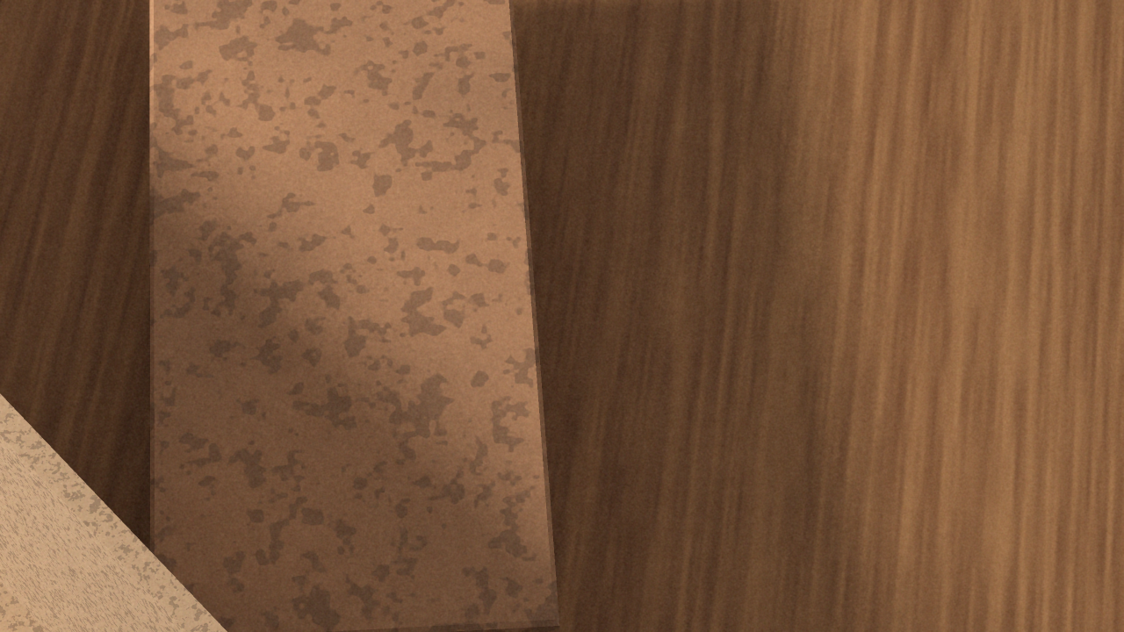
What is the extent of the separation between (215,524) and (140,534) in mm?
37

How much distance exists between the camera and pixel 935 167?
0.615m

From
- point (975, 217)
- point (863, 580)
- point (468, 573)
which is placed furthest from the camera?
point (975, 217)

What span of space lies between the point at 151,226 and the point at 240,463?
5.1 cm

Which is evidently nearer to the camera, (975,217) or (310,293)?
(310,293)

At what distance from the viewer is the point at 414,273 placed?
0.565 m

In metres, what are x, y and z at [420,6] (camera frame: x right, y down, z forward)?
(-0.026, -0.057, 0.595)

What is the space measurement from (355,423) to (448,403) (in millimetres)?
16

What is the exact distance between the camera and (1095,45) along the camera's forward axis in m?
0.631

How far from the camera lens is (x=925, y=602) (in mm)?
566

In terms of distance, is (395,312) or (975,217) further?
(975,217)

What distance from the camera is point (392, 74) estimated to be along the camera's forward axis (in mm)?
587

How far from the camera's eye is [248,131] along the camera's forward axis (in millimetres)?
580

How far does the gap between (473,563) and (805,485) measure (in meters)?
0.073

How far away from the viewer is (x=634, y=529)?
573mm

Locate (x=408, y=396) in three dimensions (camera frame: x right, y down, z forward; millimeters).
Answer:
(-26, 14, 552)

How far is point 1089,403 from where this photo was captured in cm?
58.8

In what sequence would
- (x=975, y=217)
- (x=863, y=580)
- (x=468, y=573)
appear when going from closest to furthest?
(x=468, y=573), (x=863, y=580), (x=975, y=217)

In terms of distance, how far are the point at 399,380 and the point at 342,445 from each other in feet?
0.052

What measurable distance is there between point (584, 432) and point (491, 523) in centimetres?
4.9

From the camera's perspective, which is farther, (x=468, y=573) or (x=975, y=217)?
(x=975, y=217)

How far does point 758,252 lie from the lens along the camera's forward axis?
60.4cm

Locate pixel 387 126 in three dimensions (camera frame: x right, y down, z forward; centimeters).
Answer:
(-3.1, -3.4, 58.1)
